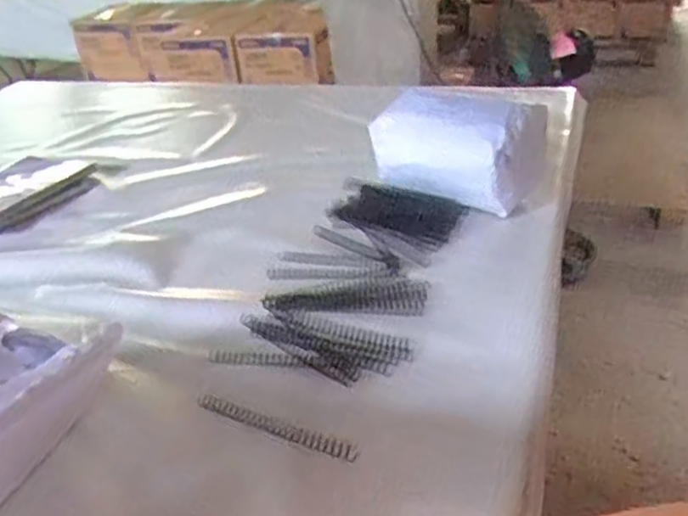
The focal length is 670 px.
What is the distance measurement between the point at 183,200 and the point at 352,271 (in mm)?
399

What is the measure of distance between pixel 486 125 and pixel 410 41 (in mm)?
1098

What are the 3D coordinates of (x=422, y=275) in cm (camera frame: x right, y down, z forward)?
(8.1, 1.8, 69.3)

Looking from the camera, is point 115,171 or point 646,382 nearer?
point 115,171

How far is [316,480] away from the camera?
0.494 metres

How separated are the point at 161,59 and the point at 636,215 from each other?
1.555 m

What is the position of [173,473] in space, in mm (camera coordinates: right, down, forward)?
(-130, 165, 512)

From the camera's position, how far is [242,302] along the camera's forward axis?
673 millimetres

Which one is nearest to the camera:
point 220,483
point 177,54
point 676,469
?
point 220,483

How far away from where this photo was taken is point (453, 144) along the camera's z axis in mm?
789

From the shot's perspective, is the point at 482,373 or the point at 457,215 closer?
the point at 482,373

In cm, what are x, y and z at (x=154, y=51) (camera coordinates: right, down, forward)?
(-62.1, -67.7, 218.9)

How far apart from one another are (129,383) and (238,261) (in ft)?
0.713

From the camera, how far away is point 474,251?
2.379 feet

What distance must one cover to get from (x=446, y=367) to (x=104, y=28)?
2.148m

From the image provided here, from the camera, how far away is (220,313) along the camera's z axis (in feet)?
2.177

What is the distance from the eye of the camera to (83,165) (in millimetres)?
1014

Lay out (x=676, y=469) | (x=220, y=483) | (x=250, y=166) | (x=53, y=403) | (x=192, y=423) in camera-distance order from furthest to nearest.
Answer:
(x=676, y=469), (x=250, y=166), (x=192, y=423), (x=220, y=483), (x=53, y=403)

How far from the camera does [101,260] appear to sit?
0.794 metres

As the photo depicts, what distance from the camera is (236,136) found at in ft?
4.078

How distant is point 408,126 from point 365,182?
0.301ft

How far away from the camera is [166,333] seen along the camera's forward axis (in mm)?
648
